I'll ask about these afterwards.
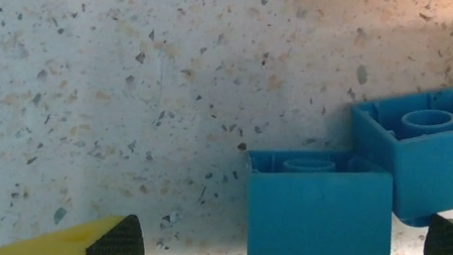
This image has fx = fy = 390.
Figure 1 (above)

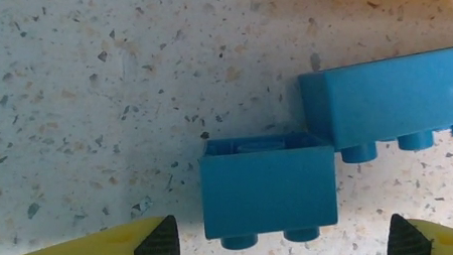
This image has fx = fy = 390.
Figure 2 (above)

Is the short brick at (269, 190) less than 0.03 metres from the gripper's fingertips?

yes

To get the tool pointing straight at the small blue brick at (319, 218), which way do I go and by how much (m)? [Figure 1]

0.008 right / 0.011 up

